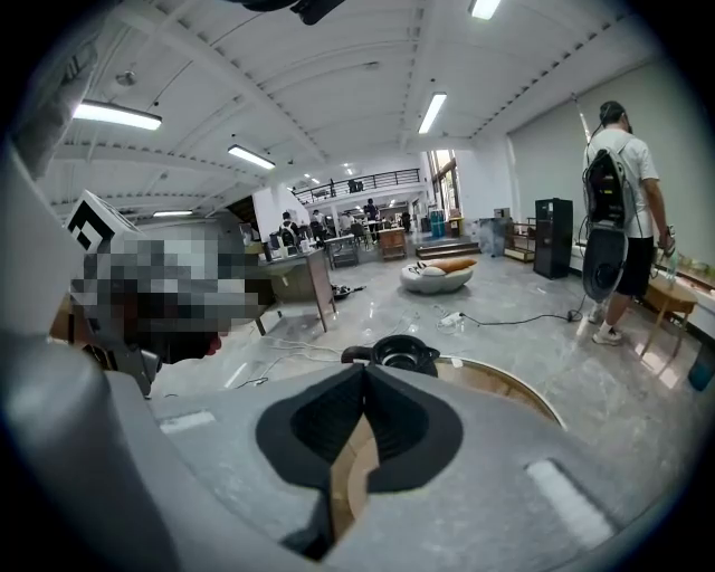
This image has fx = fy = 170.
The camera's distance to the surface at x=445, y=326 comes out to 4 ft.
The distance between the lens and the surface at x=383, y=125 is 9 ft.
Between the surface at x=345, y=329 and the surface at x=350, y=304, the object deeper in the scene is the surface at x=350, y=304.
